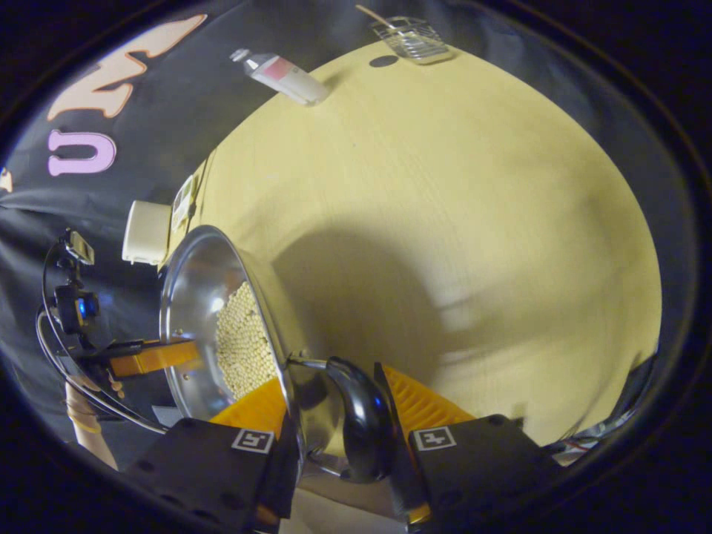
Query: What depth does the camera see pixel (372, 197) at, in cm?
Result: 25.0 cm
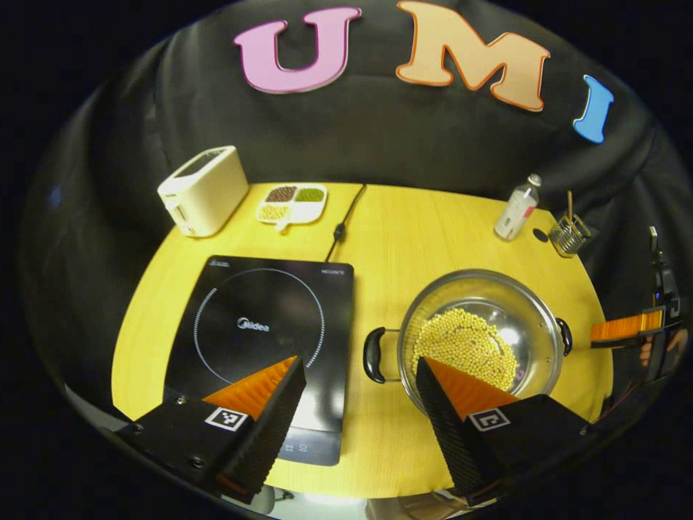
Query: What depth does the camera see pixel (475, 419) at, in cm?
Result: 5.7 cm
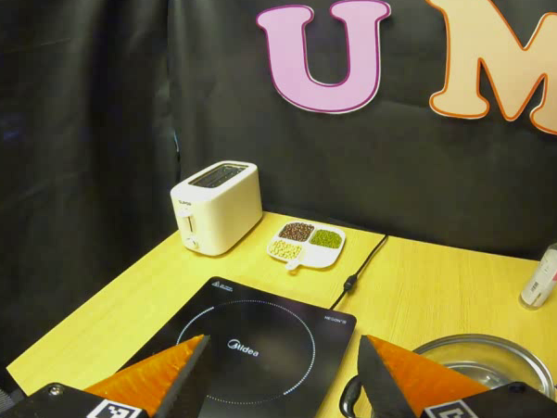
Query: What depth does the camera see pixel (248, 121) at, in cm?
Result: 65.9 cm
